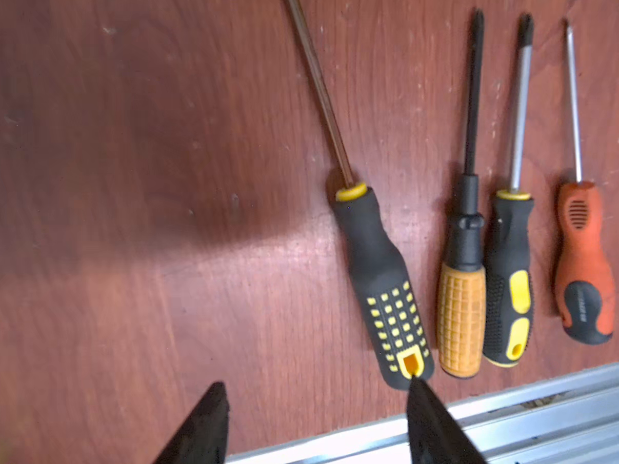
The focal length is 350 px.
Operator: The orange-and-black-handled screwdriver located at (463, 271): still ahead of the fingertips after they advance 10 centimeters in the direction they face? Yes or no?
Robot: No
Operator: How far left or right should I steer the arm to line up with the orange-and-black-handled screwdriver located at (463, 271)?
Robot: Around 6.8 centimeters right.
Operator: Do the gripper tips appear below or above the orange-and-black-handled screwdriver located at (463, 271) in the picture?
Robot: The gripper tips appear below the orange-and-black-handled screwdriver located at (463, 271) in the picture.
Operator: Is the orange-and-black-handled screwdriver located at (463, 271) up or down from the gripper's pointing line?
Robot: Go down.
